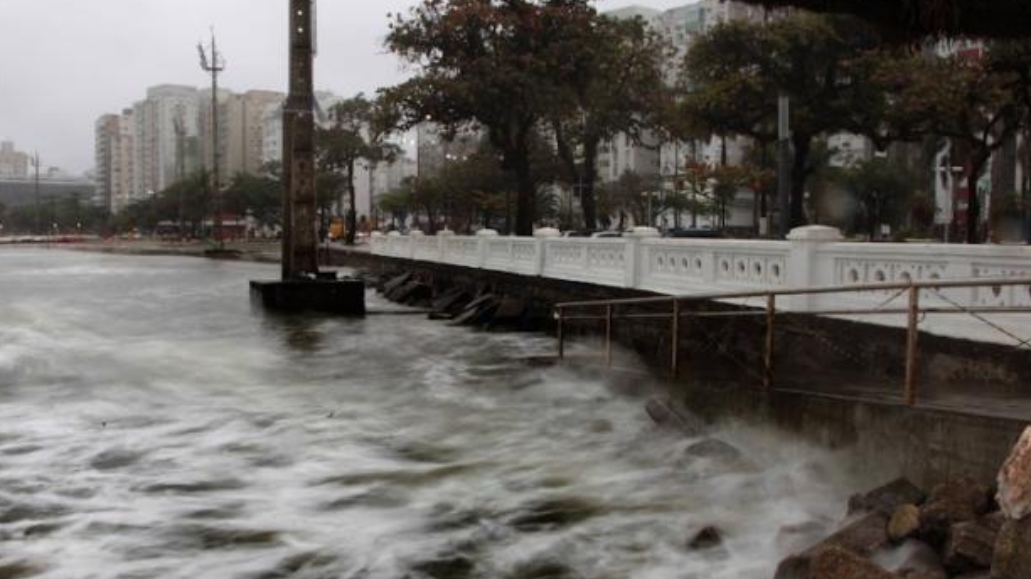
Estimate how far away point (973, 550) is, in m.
5.35
